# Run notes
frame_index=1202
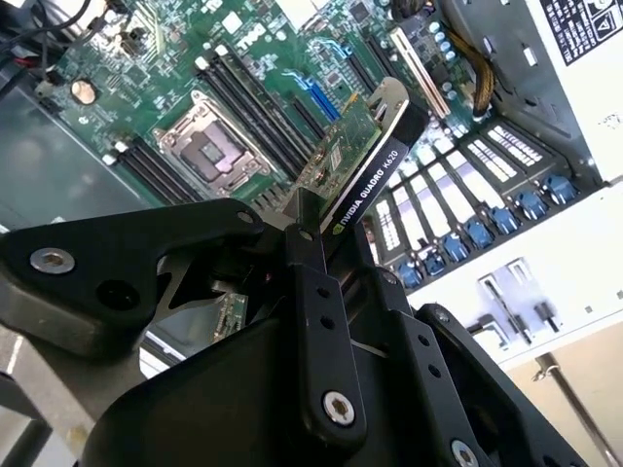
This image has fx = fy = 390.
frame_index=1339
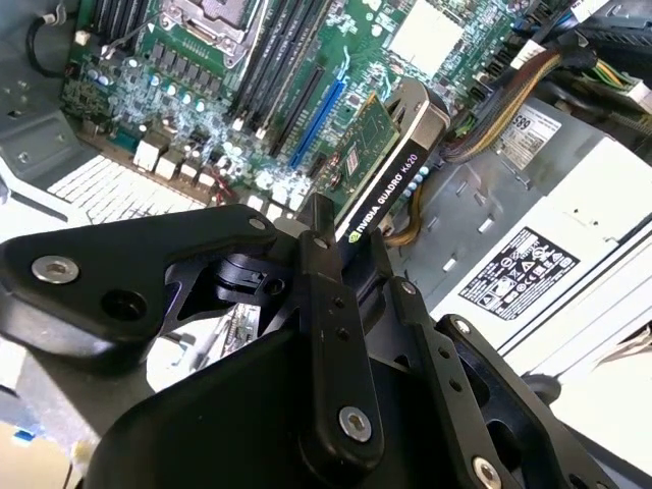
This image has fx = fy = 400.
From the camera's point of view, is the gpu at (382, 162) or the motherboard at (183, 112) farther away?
The motherboard
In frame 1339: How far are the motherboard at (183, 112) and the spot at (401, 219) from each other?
22.4 centimetres
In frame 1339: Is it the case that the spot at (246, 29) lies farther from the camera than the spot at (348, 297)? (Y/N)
Y
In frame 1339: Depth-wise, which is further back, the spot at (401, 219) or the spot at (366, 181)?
The spot at (401, 219)
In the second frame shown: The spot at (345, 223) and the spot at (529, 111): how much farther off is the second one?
15.6 centimetres
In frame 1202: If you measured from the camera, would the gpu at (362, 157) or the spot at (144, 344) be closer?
The gpu at (362, 157)
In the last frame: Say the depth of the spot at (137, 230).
8.3 centimetres
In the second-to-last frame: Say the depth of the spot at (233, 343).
7.5 centimetres
